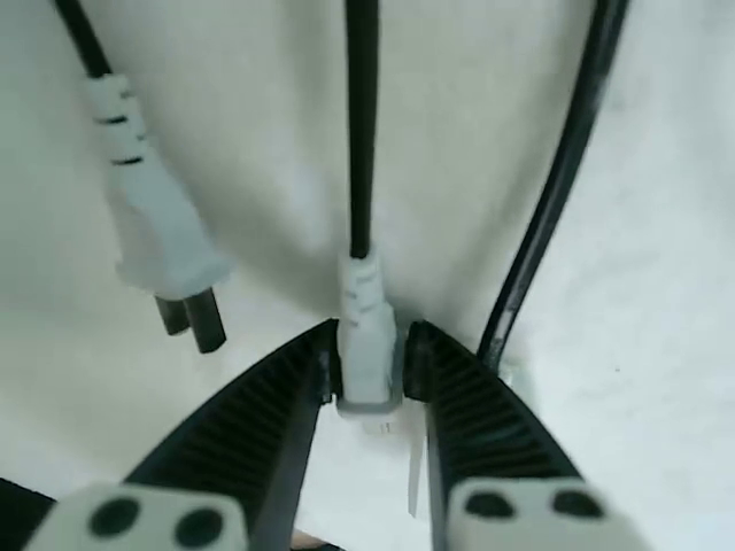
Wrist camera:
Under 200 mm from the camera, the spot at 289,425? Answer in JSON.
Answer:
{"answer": true}
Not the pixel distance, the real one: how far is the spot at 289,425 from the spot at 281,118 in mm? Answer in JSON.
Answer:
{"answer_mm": 55}
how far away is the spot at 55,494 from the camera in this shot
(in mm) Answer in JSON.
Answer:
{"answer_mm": 214}
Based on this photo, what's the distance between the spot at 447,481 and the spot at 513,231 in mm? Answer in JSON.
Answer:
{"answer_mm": 48}
